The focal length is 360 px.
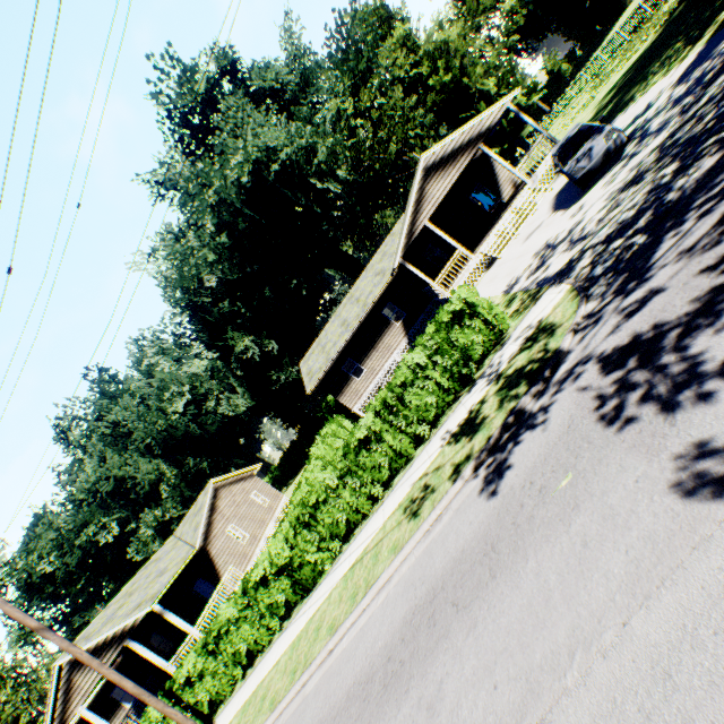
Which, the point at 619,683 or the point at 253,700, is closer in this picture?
the point at 619,683

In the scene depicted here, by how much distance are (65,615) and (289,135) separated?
9311 cm

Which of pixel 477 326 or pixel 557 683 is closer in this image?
pixel 557 683

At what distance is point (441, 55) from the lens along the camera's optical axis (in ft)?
129

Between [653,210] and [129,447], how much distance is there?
2629 inches

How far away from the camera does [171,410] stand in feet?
178

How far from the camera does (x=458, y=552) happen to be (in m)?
6.58

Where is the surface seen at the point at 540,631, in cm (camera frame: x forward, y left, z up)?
(424, -209, -316)

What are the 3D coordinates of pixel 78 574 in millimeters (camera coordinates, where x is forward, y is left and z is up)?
(62375, 48828, -36548)

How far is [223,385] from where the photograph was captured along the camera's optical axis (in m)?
60.8

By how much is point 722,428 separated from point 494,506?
355 cm

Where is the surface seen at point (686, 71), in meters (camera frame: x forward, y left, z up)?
(12.03, -10.77, 9.64)

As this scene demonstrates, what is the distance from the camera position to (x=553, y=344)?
8.09 meters

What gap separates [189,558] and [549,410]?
72.4 feet

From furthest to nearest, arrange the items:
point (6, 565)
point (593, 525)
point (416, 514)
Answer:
point (6, 565)
point (416, 514)
point (593, 525)

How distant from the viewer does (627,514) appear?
4.20 meters

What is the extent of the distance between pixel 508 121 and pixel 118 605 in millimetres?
53547

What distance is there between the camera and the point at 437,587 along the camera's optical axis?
649cm

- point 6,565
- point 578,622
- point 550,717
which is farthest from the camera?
point 6,565

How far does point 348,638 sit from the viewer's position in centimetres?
818

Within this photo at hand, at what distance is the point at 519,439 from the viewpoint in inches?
281

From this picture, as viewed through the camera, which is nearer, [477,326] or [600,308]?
[600,308]

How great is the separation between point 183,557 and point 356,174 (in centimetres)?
3701
